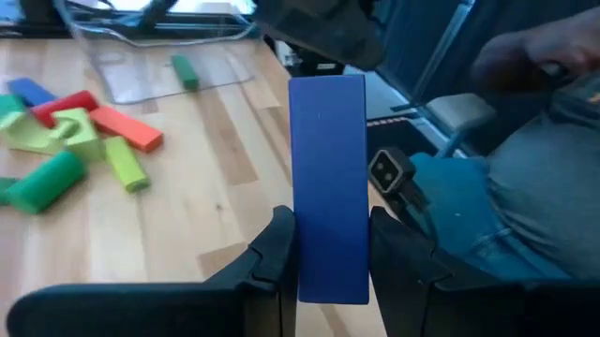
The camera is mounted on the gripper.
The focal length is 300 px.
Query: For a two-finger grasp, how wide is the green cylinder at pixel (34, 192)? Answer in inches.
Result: Probably around 1.2 inches.
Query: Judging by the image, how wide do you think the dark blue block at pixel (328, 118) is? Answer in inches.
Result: Around 0.9 inches across.
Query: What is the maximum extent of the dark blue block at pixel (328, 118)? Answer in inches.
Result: close to 2.9 inches
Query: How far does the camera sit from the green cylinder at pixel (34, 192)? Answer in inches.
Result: Somewhere near 10.8 inches.
